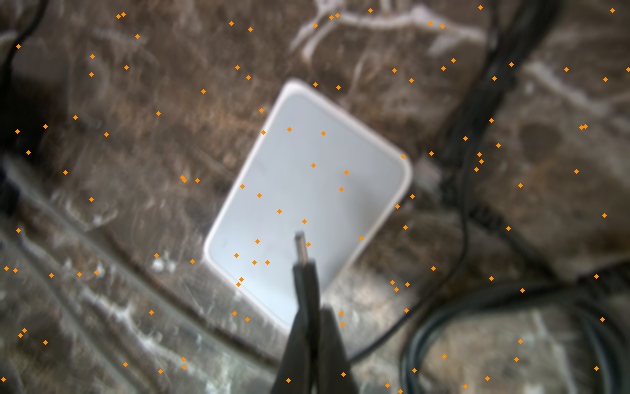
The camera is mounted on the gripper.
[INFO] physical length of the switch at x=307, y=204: 0.104 metres
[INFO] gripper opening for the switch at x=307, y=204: 0.071 metres
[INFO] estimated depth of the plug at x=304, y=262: 0.076 metres
